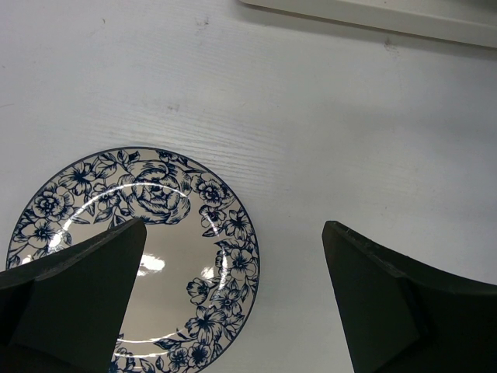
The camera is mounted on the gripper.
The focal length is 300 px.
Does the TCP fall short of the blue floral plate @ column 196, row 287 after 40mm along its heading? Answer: no
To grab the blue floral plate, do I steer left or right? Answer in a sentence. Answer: I'd say left.
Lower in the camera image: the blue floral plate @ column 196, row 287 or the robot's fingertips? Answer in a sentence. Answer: The blue floral plate @ column 196, row 287 is lower in the camera image.
